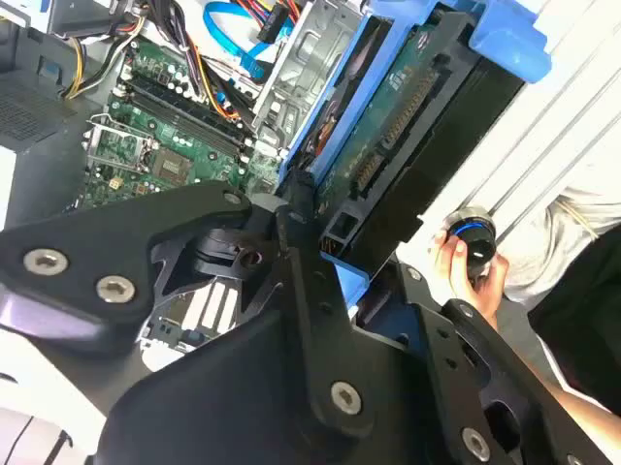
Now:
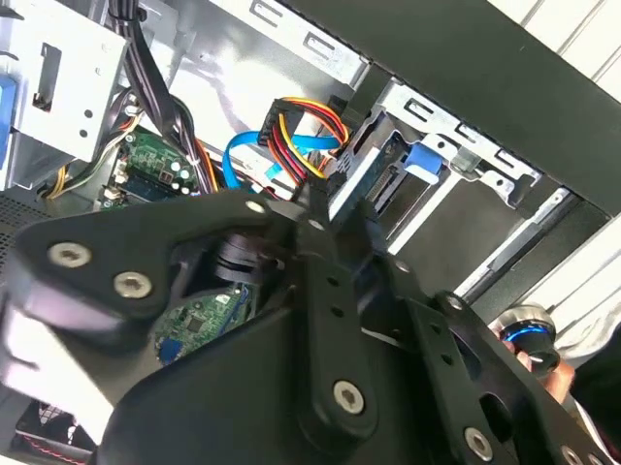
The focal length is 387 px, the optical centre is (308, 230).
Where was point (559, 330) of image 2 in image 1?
[498, 232]
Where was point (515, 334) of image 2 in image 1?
[460, 229]
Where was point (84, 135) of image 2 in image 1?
out of view
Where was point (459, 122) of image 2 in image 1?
out of view
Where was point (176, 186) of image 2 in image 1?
[171, 86]
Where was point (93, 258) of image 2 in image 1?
on the gripper
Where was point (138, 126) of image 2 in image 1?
[141, 34]
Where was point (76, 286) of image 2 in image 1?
on the gripper
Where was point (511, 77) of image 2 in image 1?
out of view
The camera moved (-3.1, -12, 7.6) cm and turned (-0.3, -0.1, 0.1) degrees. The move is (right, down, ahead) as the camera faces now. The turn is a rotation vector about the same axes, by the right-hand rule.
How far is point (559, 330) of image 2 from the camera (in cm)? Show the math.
Match in image 1: (498, 232)
Lens distortion: small
Corrected for the turn = (498, 232) rotated by (0.3, 0.1, -0.1) degrees = (499, 230)
Parallax in y = 230 - 330 = -100 px
Pixels from centre = 230 - 230 = 0 px
Depth = (focal length * move down - pixels from centre * move ahead) / parallax = (387 * (-12) - 0 * 7.6) / (-100) = (-4644 - 0) / (-100) = -4644 / (-100) = 46.4 cm
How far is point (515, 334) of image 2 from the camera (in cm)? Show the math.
Match in image 1: (460, 229)
Lens distortion: small
Corrected for the turn = (460, 229) rotated by (0.3, 0.1, -0.1) degrees = (461, 227)
Parallax in y = 227 - 334 = -107 px
Pixels from centre = 227 - 230 = -3 px
Depth = (focal length * move down - pixels from centre * move ahead) / parallax = (387 * (-12) - (-3) * 7.6) / (-107) = (-4644 - (-22.8)) / (-107) = -4621.2 / (-107) = 43.2 cm
